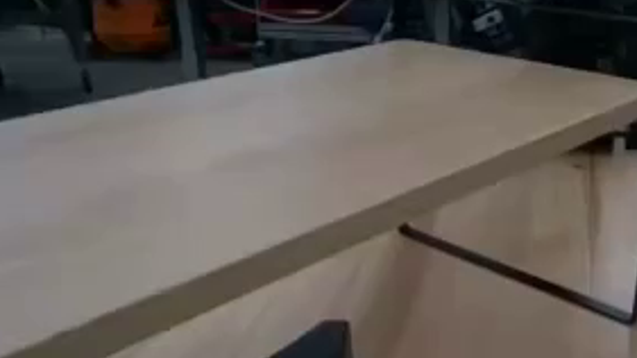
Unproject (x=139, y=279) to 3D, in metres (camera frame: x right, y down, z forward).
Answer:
(-0.046, 0.027, 0.207)

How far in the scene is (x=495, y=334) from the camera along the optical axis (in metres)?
0.417

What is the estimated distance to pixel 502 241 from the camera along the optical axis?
1.746 feet

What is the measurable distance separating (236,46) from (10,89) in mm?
1158

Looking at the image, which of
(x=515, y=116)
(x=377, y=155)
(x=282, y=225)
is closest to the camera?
(x=282, y=225)

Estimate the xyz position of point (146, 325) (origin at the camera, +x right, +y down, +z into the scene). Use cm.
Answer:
(-4.3, 3.8, 19.9)

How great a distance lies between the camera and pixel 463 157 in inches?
10.92

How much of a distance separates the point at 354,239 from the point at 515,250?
0.999ft

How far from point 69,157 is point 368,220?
12.8cm

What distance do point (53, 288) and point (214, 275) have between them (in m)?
0.040

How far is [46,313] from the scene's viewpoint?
19.5cm

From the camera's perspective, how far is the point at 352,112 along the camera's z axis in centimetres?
34.3

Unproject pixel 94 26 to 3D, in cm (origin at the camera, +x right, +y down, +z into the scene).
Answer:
(-125.1, -86.8, 463.6)

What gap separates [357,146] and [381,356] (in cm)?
16.0

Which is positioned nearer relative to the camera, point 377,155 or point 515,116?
point 377,155

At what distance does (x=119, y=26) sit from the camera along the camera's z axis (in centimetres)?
461.2

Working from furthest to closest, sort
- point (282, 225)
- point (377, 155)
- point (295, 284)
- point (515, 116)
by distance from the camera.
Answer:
point (295, 284) > point (515, 116) > point (377, 155) > point (282, 225)

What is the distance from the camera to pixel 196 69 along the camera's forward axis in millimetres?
3815

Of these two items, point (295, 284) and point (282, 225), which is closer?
point (282, 225)

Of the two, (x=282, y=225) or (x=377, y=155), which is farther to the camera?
(x=377, y=155)

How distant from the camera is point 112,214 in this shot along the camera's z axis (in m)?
0.250

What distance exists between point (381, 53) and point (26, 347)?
0.318 meters

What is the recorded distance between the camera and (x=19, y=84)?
4225mm
